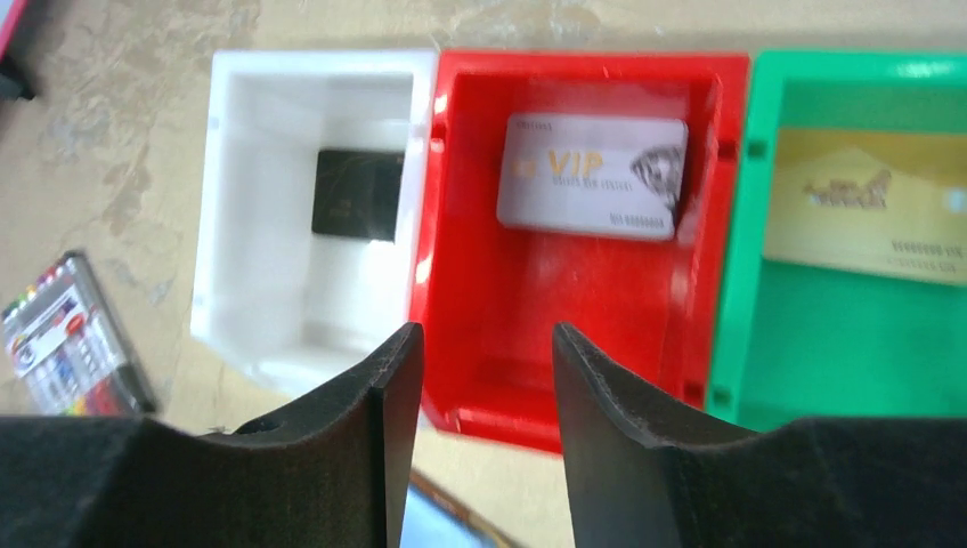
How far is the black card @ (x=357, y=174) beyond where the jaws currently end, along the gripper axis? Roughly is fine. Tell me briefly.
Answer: Approx. 159 millimetres.
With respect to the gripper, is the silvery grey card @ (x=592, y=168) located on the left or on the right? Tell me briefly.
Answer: Right, no doubt.
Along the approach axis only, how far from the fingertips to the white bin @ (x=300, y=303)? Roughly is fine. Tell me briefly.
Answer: Roughly 107 millimetres.
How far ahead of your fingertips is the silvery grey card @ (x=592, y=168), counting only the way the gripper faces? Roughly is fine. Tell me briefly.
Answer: Still 112 millimetres.
